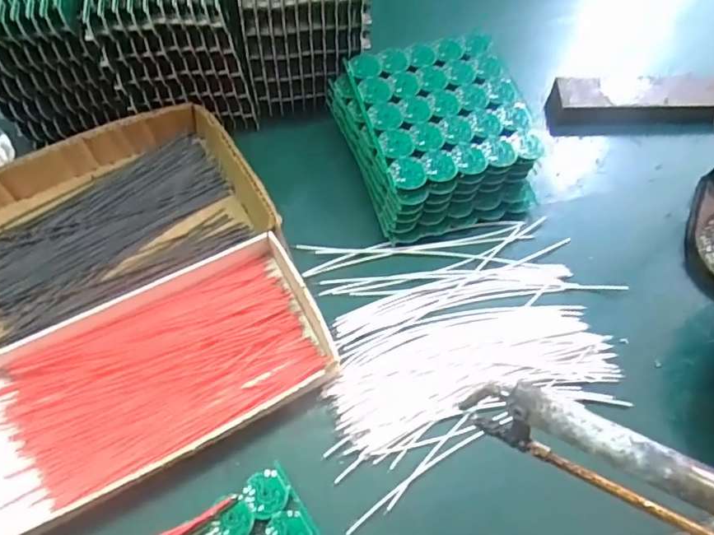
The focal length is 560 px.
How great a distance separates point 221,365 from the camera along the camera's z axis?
0.999 ft

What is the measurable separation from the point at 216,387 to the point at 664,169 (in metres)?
0.314

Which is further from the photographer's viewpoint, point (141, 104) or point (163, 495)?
point (141, 104)

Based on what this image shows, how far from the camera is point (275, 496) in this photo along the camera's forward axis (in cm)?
27.1

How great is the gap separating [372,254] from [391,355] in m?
0.066

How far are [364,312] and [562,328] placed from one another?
11.2 centimetres

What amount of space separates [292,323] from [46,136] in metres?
0.213

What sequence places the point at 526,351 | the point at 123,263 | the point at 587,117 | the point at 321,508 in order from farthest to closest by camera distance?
the point at 587,117, the point at 123,263, the point at 526,351, the point at 321,508

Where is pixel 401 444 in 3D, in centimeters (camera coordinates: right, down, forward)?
(2.3, 9.1, 28.6)

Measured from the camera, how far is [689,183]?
35.3cm

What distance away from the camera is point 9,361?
0.310 metres

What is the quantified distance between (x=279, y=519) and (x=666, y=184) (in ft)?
1.014

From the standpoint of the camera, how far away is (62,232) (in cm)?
34.2

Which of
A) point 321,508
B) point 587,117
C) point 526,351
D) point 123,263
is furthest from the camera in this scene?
point 587,117

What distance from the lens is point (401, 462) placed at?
0.282 metres

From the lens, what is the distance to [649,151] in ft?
1.210

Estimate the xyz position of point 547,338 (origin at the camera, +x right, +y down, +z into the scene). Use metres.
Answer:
(0.106, 0.040, 0.305)

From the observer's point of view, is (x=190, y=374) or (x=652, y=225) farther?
(x=652, y=225)

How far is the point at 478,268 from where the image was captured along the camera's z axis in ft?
1.075

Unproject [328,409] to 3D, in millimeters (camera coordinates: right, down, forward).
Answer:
(-15, 75, 295)

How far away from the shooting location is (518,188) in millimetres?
340

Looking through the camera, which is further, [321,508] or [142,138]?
[142,138]

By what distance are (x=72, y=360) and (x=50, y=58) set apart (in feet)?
0.570
